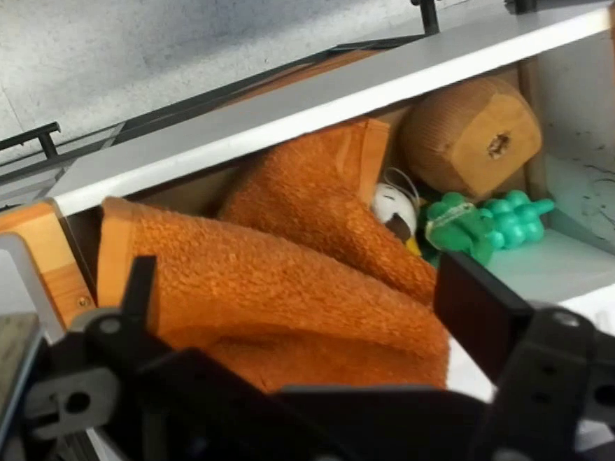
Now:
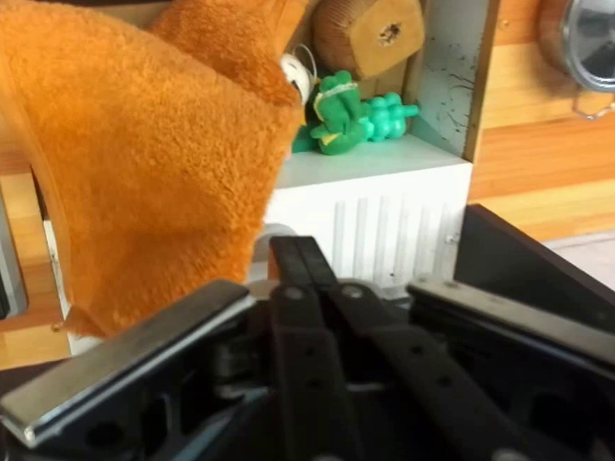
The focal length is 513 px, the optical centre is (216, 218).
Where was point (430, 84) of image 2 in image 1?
[562, 175]
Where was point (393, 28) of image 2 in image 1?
[501, 137]
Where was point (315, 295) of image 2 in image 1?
on the gripper
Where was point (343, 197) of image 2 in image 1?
hidden
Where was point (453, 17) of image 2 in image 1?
[573, 104]
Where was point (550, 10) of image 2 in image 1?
out of view
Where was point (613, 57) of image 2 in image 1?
out of view
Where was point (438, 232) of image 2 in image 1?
out of view
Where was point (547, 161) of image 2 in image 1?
out of view
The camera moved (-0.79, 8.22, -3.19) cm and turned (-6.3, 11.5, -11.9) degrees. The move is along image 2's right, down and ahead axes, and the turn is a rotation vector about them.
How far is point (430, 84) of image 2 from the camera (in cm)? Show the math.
Same point in image 1: (562, 175)
Lens distortion: small
Corrected for the turn = (562, 175) rotated by (6.3, -11.5, 11.9) degrees = (438, 181)
Disparity in y = 181 - 84 = 97 px
Pixels from centre = 181 - 218 = -37 px
Depth = (focal length · move down - pixels from centre · move ahead) / disparity = (513 · 8.22 - (-37) · (-3.19)) / 97 = (4216.86 - 118.03) / 97 = 4098.83 / 97 = 42.3 cm
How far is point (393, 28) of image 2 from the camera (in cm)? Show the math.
Same point in image 1: (501, 137)
Lens distortion: small
Corrected for the turn = (501, 137) rotated by (6.3, -11.5, 11.9) degrees = (397, 135)
Disparity in y = 135 - 28 = 107 px
Pixels from centre = 135 - 218 = -83 px
Depth = (focal length · move down - pixels from centre · move ahead) / disparity = (513 · 8.22 - (-83) · (-3.19)) / 107 = (4216.86 - 264.77) / 107 = 3952.09 / 107 = 36.9 cm
